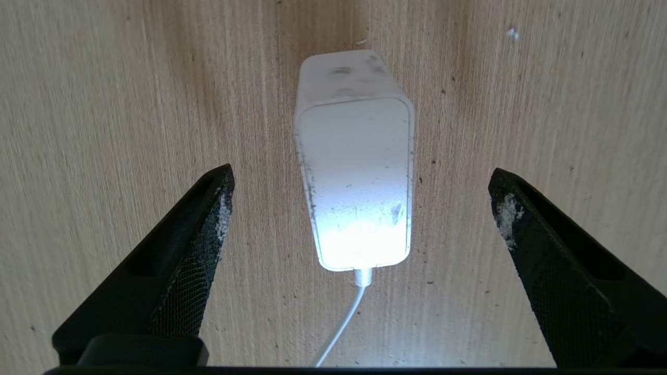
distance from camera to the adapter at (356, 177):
8.6 cm
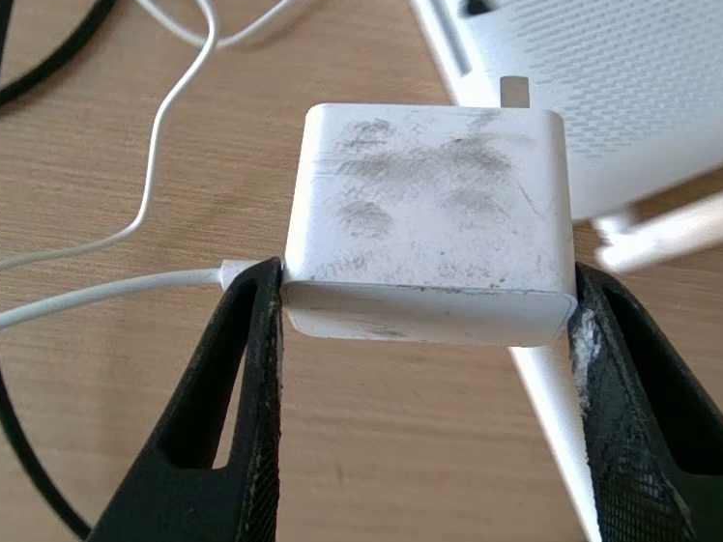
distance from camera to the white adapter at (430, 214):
11.6 cm
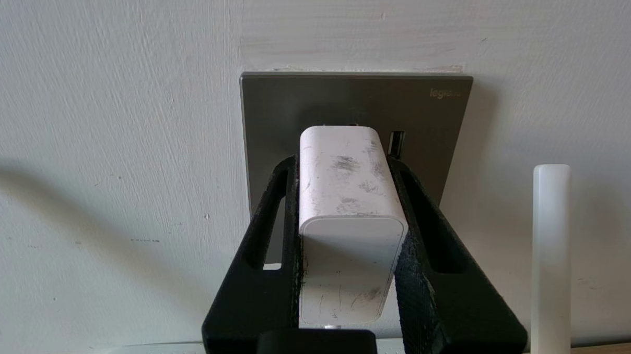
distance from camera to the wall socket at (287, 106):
12.3 cm
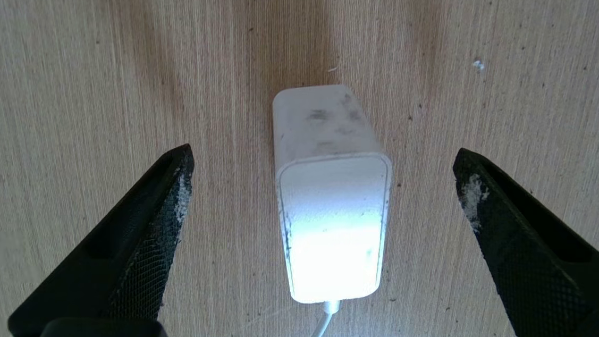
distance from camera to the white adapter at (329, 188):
8.6 cm
